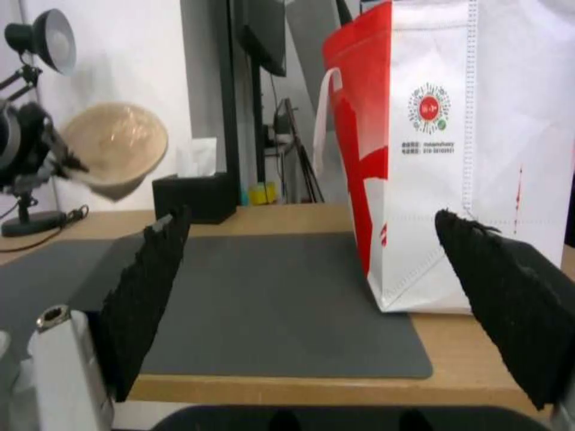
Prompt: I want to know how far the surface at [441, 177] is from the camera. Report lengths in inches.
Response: 13.9 in

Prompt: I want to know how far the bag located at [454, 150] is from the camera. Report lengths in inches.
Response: 13.7 in

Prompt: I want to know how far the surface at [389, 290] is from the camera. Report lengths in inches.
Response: 15.1 in

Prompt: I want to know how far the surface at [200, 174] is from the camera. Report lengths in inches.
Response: 33.8 in

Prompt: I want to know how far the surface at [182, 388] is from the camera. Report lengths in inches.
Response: 12.8 in

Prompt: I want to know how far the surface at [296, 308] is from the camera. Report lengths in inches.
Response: 16.7 in

